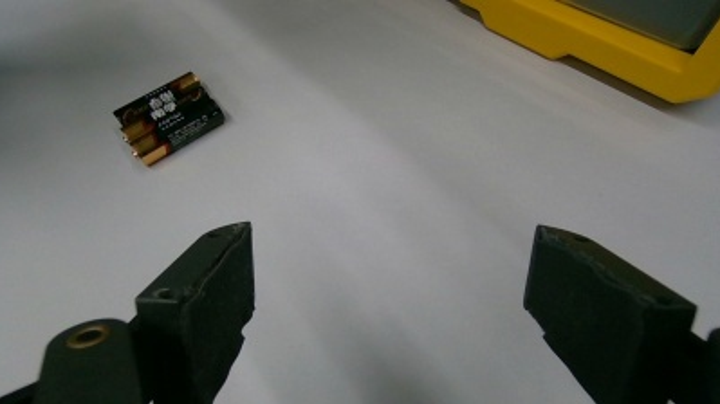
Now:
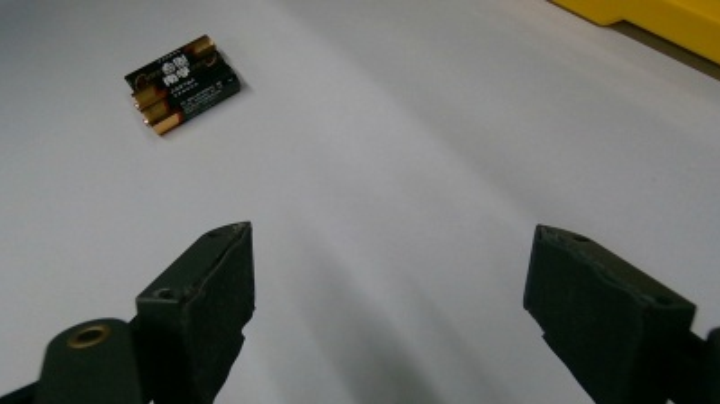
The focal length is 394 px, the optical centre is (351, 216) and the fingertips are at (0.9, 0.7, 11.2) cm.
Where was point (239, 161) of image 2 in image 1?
[225, 188]
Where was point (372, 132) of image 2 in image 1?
[352, 158]
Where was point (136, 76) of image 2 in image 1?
[124, 112]
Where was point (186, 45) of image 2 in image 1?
[172, 82]
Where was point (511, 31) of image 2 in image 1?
[472, 64]
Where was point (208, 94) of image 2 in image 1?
[194, 126]
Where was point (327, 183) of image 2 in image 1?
[312, 204]
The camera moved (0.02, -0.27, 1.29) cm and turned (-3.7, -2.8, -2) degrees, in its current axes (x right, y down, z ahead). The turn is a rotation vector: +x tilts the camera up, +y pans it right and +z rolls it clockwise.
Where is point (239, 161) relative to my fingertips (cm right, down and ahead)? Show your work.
In image 1: (225, 188)
Lens distortion: small
With the camera's turn undone = (225, 188) rotated by (3.7, 2.8, 2) degrees = (247, 159)
Parallax in x = 247 - 239 = 8 px, too small to triangulate
Depth by eye ≈ 18.2 cm
Right of the camera = (x - centre x) × depth / focal length = (239 - 351) × 18.2 / 394 = -5.2 cm
Down from the camera = (y - centre y) × depth / focal length = (161 - 216) × 18.2 / 394 = -2.5 cm
Offset = (right, down, depth) - fingertips = (-5.2, -2.5, 18.2) - (0.9, 0.7, 11.2) = (-6.1, -3.2, 7.0) cm
Between the fingers? no
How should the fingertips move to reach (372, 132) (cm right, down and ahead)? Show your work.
In image 1: (352, 158)
Lens distortion: small
With the camera's turn undone = (352, 158) rotated by (3.7, 2.8, 2) degrees = (374, 132)
Parallax in x = 374 - 372 = 2 px, too small to triangulate
Depth by eye ≈ 17.9 cm
Right of the camera = (x - centre x) × depth / focal length = (372 - 351) × 17.9 / 394 = 1.0 cm
Down from the camera = (y - centre y) × depth / focal length = (132 - 216) × 17.9 / 394 = -3.8 cm
Offset = (right, down, depth) - fingertips = (1.0, -3.8, 17.9) - (0.9, 0.7, 11.2) = (0.1, -4.5, 6.7) cm
Between the fingers? no
